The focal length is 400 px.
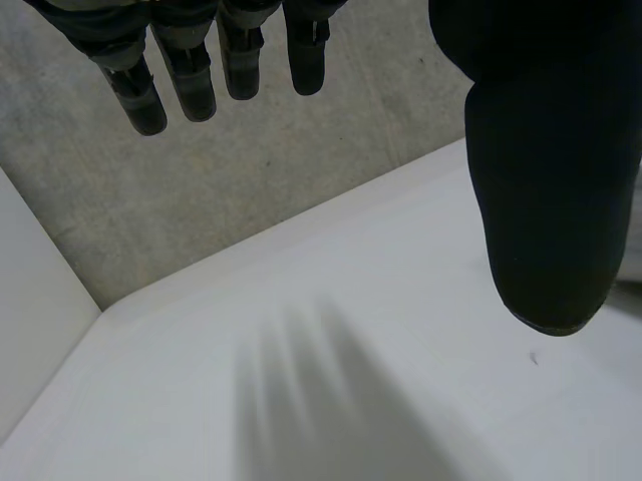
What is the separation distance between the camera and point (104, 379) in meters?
0.396

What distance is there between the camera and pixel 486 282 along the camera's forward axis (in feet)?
0.939

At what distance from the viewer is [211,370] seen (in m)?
0.329

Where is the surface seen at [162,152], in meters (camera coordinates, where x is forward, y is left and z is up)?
(0.620, 0.253, 0.144)

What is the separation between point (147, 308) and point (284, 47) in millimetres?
445

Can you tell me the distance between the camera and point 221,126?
627mm

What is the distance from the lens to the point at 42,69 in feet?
1.837

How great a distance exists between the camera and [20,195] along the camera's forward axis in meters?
0.575

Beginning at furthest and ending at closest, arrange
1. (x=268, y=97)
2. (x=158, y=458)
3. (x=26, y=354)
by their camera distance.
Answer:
(x=268, y=97), (x=26, y=354), (x=158, y=458)

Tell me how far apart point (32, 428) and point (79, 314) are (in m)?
0.243

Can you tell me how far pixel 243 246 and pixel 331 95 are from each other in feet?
0.945

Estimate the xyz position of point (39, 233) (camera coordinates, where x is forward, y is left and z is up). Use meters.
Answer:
(0.579, 0.419, 0.015)

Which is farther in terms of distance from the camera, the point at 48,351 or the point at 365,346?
the point at 48,351

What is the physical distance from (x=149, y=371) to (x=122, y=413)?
0.175 ft

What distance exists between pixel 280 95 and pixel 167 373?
45.8 cm

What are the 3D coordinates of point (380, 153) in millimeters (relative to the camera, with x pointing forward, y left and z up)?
(691, -103, 158)

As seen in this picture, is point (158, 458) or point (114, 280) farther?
point (114, 280)

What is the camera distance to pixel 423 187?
1.779ft

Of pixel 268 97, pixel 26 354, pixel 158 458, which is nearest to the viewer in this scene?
pixel 158 458

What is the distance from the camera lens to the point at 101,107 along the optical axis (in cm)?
58.7

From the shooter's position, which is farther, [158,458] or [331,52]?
[331,52]

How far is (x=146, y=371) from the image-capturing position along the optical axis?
0.375 metres

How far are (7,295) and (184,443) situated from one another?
361mm
